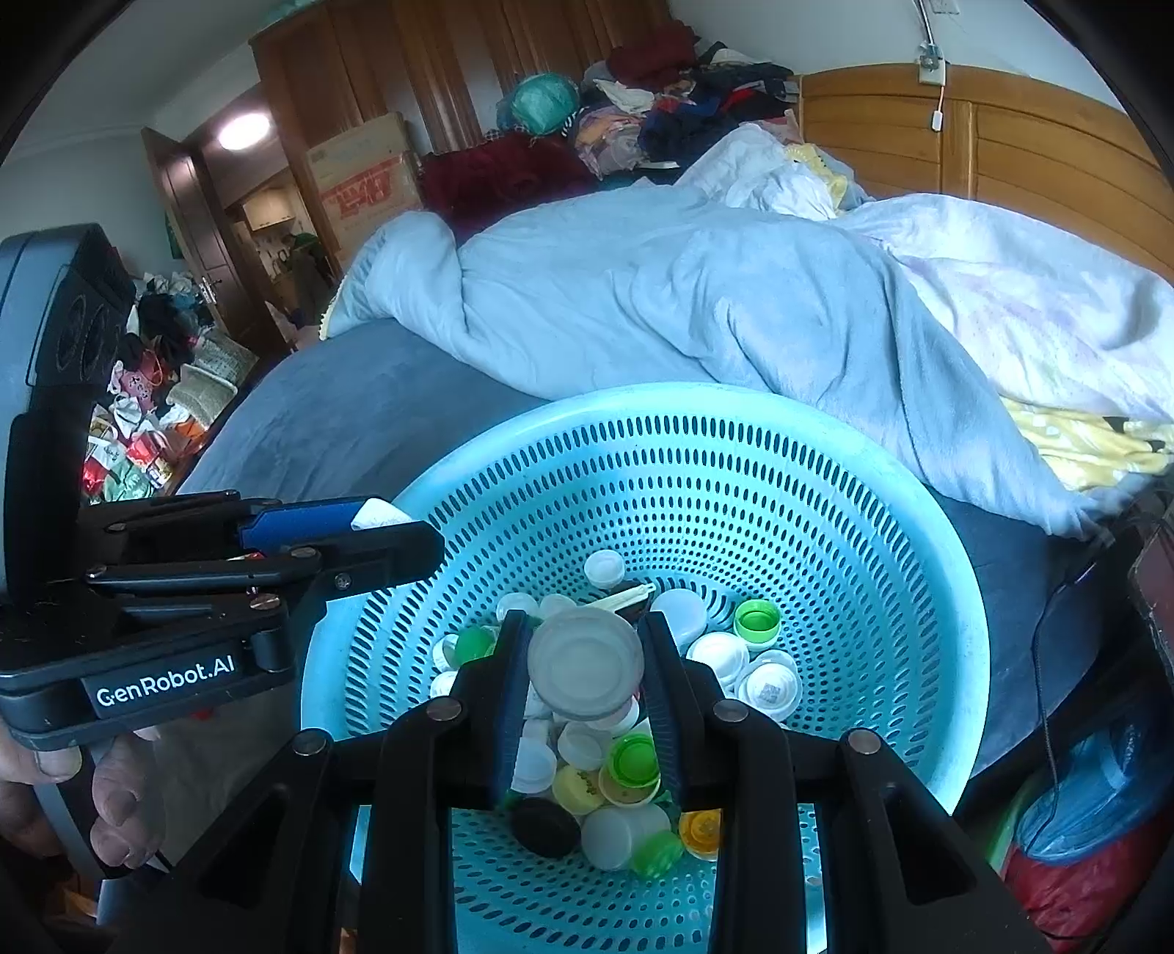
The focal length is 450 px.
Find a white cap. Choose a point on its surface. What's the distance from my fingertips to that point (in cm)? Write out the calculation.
Where the fingertips would meet: at (583, 630), depth ≈ 12.9 cm
White cap: at (585, 660), depth ≈ 10.7 cm
Forward = object depth - fingertip depth = 10.7 - 12.9 = -2.2 cm
Right of the fingertips ≈ 0.0 cm
Down from the fingertips ≈ 0.2 cm
Distance = √(forward² + right² + down²) = √((-2.2)² + 0.0² + 0.2²) = 2.2 cm
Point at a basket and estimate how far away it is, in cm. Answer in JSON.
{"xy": [731, 494], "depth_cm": 30.9}
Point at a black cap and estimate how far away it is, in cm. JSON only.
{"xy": [544, 826], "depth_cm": 19.4}
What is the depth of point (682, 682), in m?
0.09
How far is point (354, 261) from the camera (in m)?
1.14
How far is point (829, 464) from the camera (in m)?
0.24
